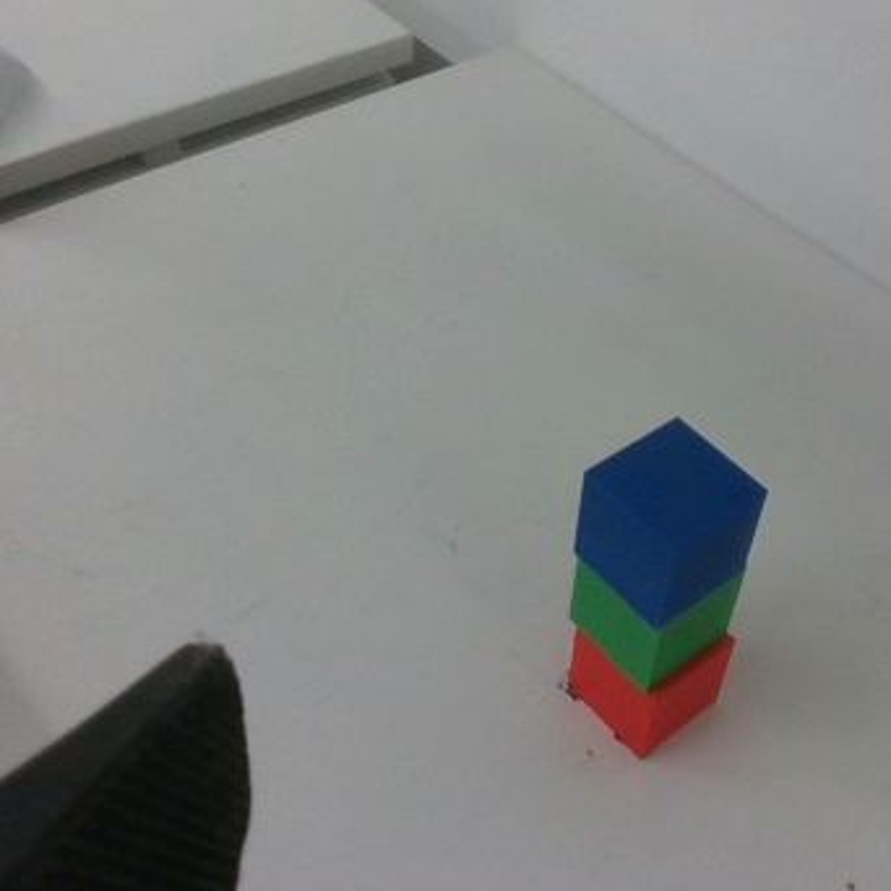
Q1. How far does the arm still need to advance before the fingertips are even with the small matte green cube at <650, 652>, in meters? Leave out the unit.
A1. 0.310

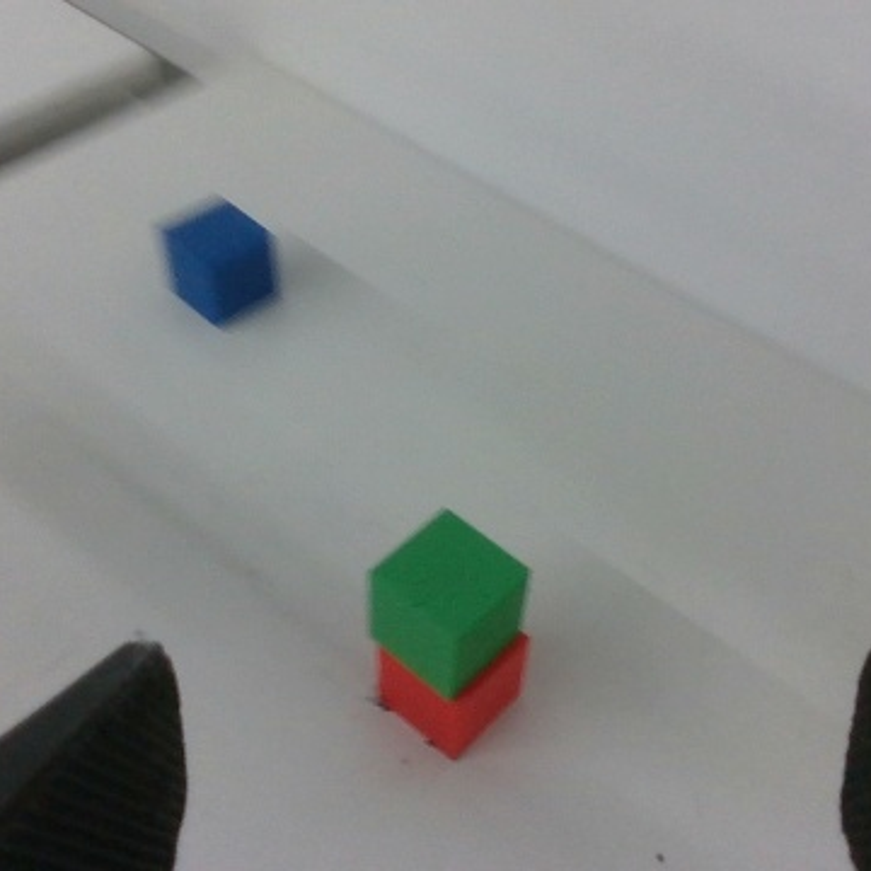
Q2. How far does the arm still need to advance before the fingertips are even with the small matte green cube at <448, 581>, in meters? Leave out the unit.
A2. 0.308

